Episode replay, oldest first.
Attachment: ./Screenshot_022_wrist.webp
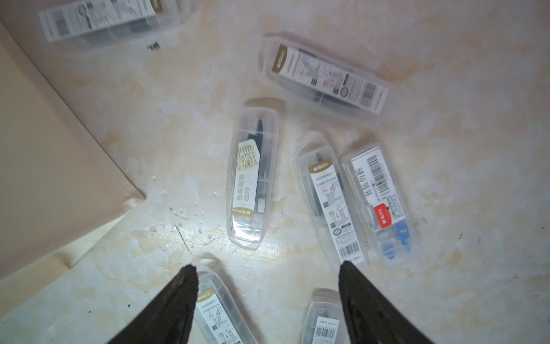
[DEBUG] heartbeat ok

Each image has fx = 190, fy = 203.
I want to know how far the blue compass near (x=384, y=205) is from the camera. The depth is 20.4cm.
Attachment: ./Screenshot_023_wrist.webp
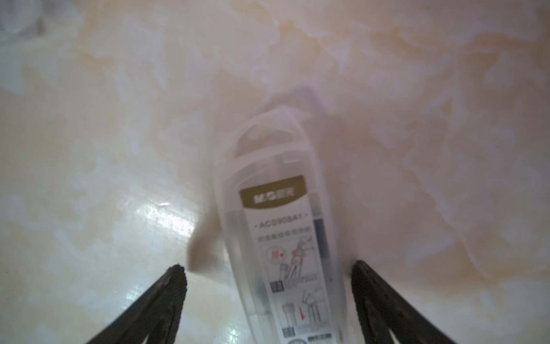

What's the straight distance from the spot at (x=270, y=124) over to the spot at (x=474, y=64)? Just about 8.4cm.
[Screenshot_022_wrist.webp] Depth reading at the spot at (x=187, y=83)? 20.5cm, roughly.
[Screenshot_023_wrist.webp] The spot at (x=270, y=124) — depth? Around 8.4cm.
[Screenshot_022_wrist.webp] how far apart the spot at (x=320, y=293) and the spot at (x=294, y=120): roughly 19.4cm
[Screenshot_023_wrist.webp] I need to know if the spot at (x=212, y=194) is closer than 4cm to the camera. No
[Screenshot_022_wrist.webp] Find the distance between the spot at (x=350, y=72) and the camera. Around 18.9cm.
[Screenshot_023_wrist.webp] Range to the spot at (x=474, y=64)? It's 7.6cm away.
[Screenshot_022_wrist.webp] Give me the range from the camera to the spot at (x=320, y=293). I'd say 23.2cm.
